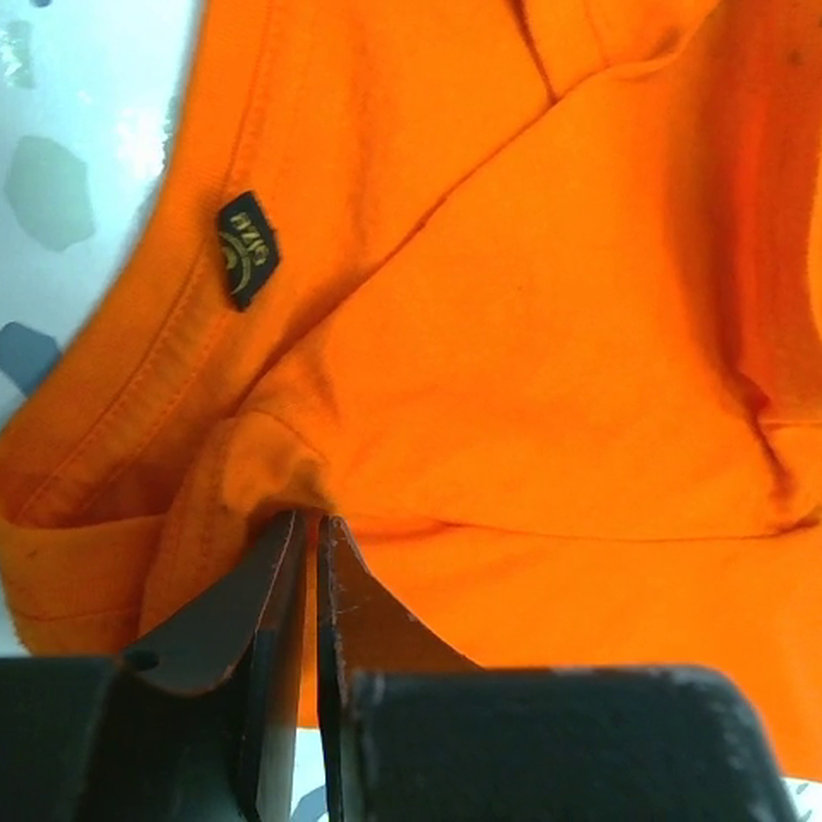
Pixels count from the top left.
**Question:** Drag the orange t-shirt @ (560,341) horizontally toward the nearest side edge of the frame. Which of its sides is at the back, left or right?
**Answer:** Left.

**Question:** For a narrow frame that holds only half the photo, right or left, which half should go in so the black size label @ (247,240) is excluded?
**Answer:** Right.

**Question:** If the orange t-shirt @ (560,341) gets towed away from the middle of the image, which side goes first, left or right?
**Answer:** Right.

